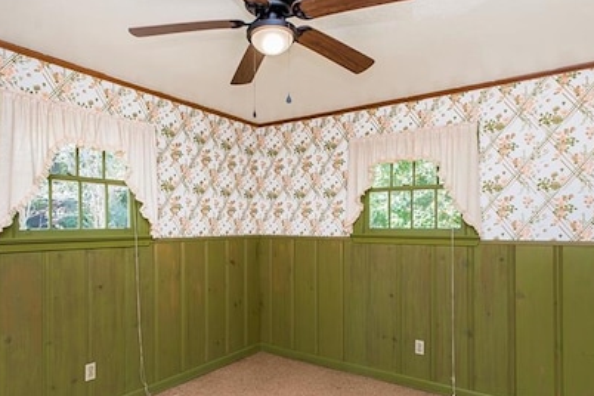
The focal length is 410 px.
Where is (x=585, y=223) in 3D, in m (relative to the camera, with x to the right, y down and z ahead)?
(1.92, 0.19, 2.84)

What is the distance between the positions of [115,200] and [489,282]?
9.38ft

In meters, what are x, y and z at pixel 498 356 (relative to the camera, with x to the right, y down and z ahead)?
(1.49, 1.18, 3.01)

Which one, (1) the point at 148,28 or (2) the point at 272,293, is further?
(2) the point at 272,293

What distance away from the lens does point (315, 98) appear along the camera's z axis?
11.9ft

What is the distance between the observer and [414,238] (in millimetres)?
3451

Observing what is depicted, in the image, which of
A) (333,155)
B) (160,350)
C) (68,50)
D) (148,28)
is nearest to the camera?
(148,28)

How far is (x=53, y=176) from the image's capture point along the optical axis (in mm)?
2677

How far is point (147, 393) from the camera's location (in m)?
3.04

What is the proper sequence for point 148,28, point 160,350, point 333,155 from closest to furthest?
point 148,28 < point 160,350 < point 333,155

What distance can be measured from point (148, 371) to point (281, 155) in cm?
239

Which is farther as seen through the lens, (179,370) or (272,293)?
(272,293)

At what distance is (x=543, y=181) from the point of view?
3009mm

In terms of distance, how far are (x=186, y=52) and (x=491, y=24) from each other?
1743 millimetres

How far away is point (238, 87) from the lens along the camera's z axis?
3.32m

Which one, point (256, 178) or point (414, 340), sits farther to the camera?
point (256, 178)

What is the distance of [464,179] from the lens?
128 inches

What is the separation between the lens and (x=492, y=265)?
10.2 ft

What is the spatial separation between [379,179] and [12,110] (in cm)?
276

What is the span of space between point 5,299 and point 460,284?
123 inches

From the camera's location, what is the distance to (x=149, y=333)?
3.16 m

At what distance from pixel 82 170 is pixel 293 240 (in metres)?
2.05

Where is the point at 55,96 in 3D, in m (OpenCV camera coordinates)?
(-1.58, -0.65, 2.72)
